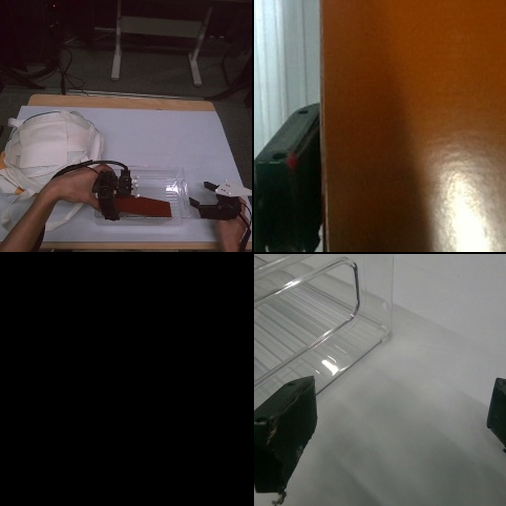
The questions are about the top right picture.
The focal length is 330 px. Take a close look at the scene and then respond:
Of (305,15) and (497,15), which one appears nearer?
(497,15)

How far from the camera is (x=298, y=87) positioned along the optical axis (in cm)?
18.1

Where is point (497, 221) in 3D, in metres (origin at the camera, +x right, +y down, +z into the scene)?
(0.025, 0.020, 0.068)

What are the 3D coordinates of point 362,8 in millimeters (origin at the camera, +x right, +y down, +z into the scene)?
(-4, -29, 80)

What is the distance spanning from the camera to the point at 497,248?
6.7cm

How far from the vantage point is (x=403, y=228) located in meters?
0.068

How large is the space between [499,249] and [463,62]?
42 millimetres

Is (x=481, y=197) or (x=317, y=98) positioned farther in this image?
(x=317, y=98)

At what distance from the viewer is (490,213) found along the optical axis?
6.8 cm

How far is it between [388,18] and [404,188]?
0.135 ft

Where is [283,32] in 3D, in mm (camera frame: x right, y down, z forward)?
(-52, -51, 176)

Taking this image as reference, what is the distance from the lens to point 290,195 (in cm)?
7.4

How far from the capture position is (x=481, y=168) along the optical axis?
0.071m

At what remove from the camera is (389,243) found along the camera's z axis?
67mm

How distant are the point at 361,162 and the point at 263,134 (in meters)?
0.128

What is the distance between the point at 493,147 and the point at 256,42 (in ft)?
0.484

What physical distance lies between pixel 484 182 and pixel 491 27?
0.038 m

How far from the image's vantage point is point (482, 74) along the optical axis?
0.077m

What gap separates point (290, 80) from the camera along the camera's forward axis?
18.0 cm

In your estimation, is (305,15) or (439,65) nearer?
(439,65)

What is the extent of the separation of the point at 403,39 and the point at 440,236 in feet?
0.150
